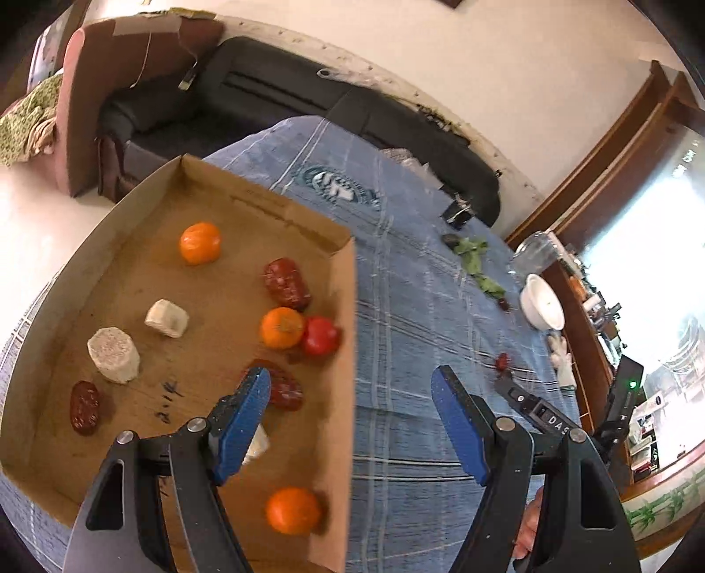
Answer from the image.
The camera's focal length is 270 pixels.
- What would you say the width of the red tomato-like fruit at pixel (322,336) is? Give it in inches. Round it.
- 1 in.
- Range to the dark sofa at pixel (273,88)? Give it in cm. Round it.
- 103 cm.
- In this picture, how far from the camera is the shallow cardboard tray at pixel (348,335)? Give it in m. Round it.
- 0.21 m.
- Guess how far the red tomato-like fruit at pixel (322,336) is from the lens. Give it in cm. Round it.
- 20 cm.
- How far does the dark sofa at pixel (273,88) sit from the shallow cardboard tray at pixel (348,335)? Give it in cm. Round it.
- 141 cm.
